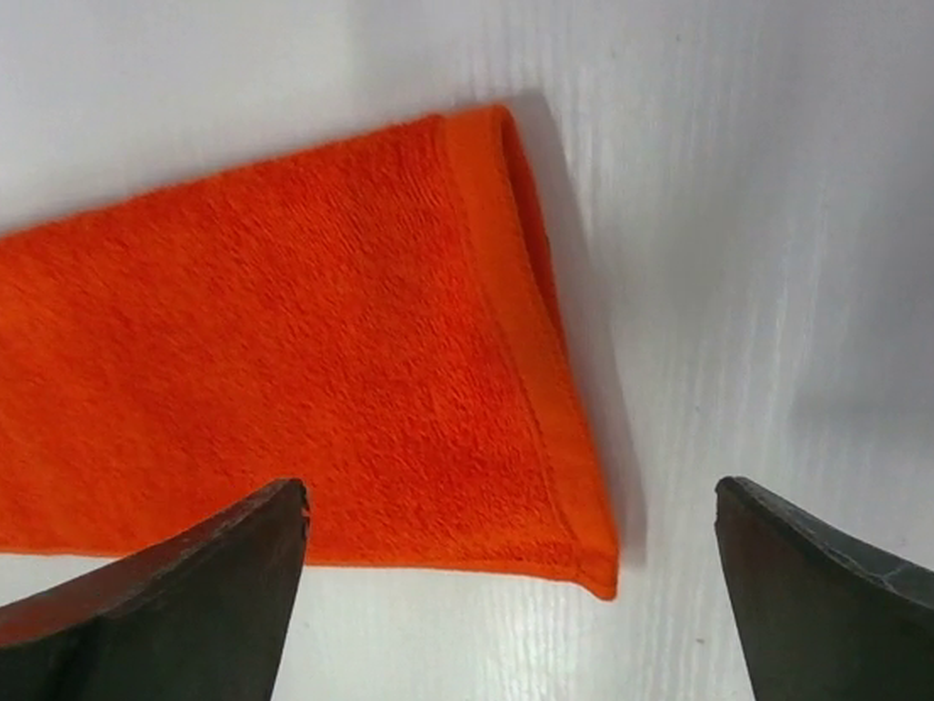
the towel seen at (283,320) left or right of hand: Left
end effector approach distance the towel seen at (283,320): 7 cm
